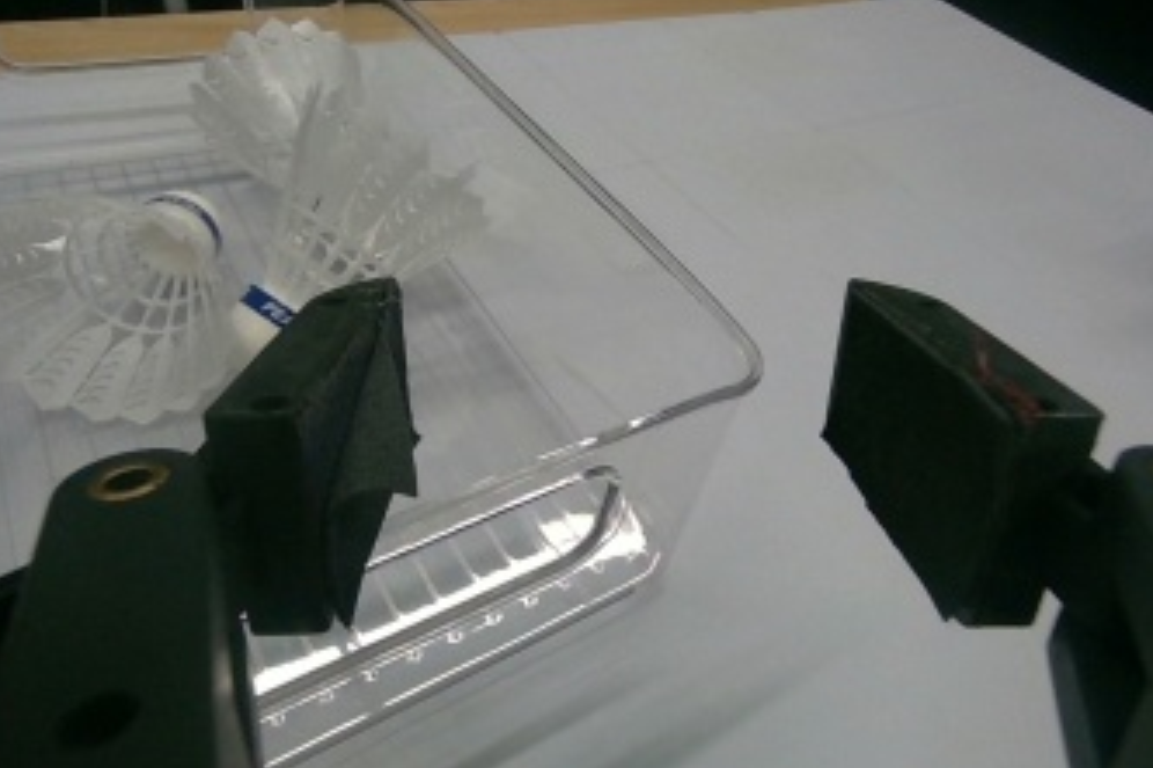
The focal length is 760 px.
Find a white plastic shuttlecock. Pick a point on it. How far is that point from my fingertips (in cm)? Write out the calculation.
Where the fingertips would meet: pixel (617, 350), depth ≈ 10.8 cm
White plastic shuttlecock: pixel (255, 88), depth ≈ 25.0 cm
Forward = object depth - fingertip depth = 25.0 - 10.8 = 14.2 cm
Right of the fingertips ≈ -11.4 cm
Down from the fingertips ≈ -9.3 cm
Total distance = √(forward² + right² + down²) = √(14.2² + (-11.4)² + (-9.3)²) = 20.4 cm
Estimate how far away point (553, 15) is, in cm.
49.1
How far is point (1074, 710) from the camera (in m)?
0.070
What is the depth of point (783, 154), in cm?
38.9
